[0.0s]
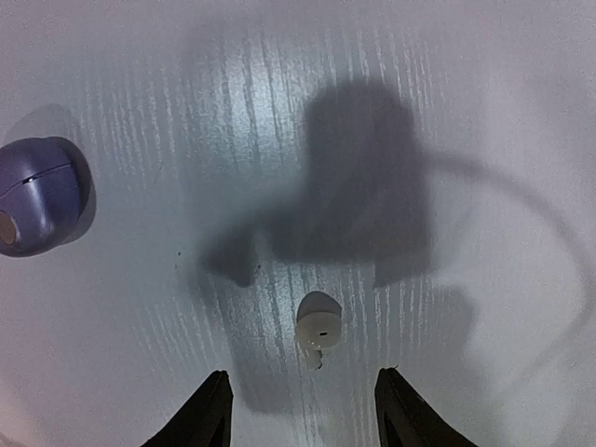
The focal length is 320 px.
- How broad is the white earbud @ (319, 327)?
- Roughly 0.019 meters.
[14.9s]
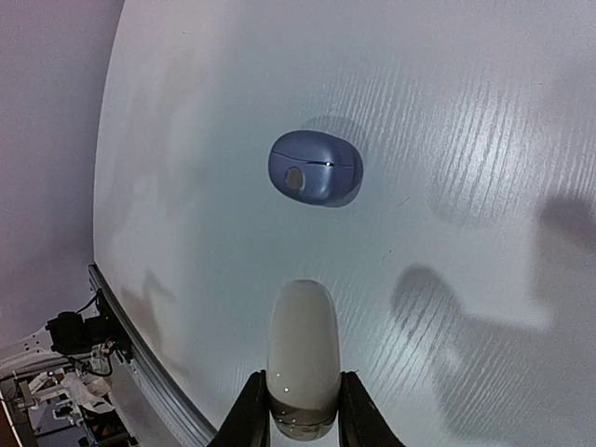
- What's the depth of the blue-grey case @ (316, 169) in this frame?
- Roughly 0.190 meters.
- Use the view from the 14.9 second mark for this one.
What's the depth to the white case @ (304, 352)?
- Roughly 0.082 meters.
